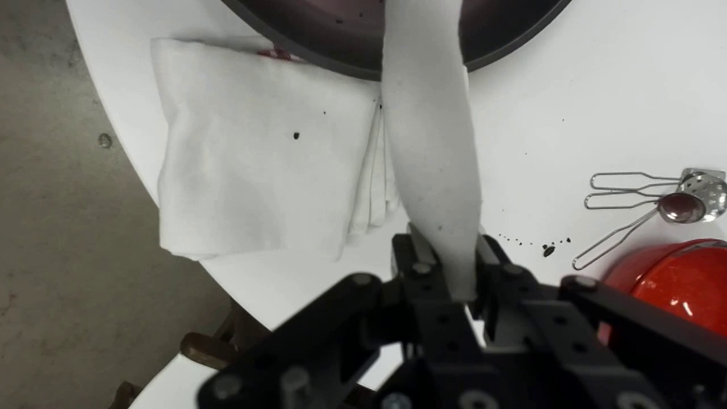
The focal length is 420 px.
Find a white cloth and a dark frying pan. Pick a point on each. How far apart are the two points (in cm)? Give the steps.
White cloth: at (271, 118), depth ~ 29.0 cm
Dark frying pan: at (329, 30), depth ~ 29.9 cm
Offset in the image plane ~ 7.6 cm
Depth offset = 29.9 - 29.0 = 0.9 cm
Straight-line distance = sqrt(offset in the image plane**2 + depth offset**2) = sqrt(7.6**2 + 0.9**2) = 7.7 cm
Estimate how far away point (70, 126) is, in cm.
94.2
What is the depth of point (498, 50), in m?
0.29
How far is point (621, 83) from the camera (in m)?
0.38
